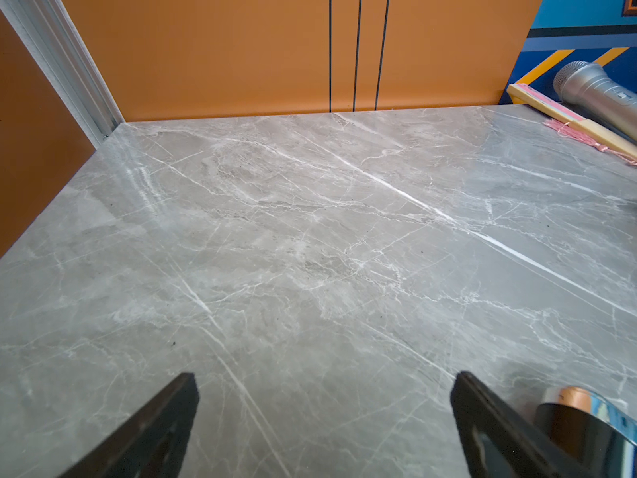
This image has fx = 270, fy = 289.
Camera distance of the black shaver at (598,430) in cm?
11.2 cm.
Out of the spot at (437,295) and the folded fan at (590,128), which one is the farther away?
The folded fan at (590,128).
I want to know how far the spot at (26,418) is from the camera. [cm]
15.5 cm.
